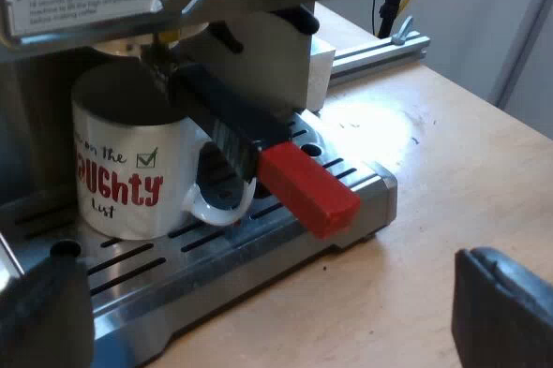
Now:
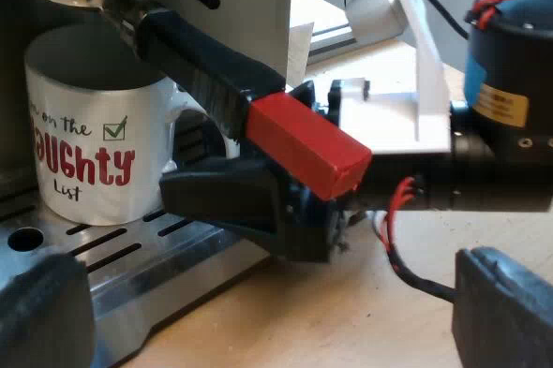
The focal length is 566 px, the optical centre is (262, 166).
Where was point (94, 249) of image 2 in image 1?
[124, 261]
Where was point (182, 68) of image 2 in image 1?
[205, 117]
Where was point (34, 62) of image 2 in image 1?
[79, 97]
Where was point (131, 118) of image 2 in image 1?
[161, 149]
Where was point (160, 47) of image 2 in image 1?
[188, 97]
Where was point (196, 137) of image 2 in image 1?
[222, 158]
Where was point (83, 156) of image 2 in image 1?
[118, 180]
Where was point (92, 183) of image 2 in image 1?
[125, 203]
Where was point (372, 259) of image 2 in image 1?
[378, 278]
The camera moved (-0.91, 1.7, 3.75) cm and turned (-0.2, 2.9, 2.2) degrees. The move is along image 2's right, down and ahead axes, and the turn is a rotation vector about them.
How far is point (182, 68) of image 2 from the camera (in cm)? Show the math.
In image 1: (205, 117)
Lens distortion: small
Corrected for the turn = (205, 117) rotated by (0.2, -2.9, -2.2) degrees = (174, 117)
Disparity in y = 117 - 68 = 49 px
Pixels from centre = 117 - 166 = -49 px
Depth = (focal length * move down - pixels from centre * move ahead) / disparity = (566 * 1.7 - (-49) * 3.75) / 49 = (962.2 - (-183.75)) / 49 = 1145.95 / 49 = 23.4 cm
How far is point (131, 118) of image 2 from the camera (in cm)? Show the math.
In image 1: (161, 149)
Lens distortion: small
Corrected for the turn = (161, 149) rotated by (0.2, -2.9, -2.2) degrees = (131, 151)
Disparity in y = 151 - 118 = 33 px
Pixels from centre = 151 - 166 = -15 px
Depth = (focal length * move down - pixels from centre * move ahead) / disparity = (566 * 1.7 - (-15) * 3.75) / 33 = (962.2 - (-56.25)) / 33 = 1018.45 / 33 = 30.9 cm
